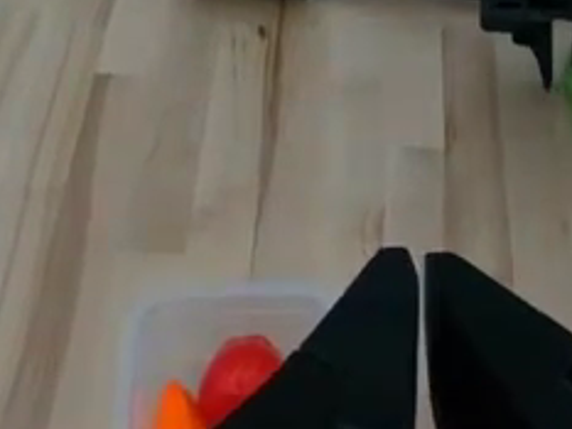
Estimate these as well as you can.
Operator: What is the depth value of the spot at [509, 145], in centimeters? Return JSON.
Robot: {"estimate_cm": 61.3}
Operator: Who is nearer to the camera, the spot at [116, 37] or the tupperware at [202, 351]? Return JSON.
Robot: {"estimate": "tupperware at [202, 351]"}
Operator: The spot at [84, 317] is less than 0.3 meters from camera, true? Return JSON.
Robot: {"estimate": false}
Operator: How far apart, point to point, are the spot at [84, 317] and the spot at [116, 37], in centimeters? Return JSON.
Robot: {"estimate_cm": 24.2}
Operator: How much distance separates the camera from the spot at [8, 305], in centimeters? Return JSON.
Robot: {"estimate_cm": 54.4}
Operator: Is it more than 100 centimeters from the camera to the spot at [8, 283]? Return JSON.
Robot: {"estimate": false}
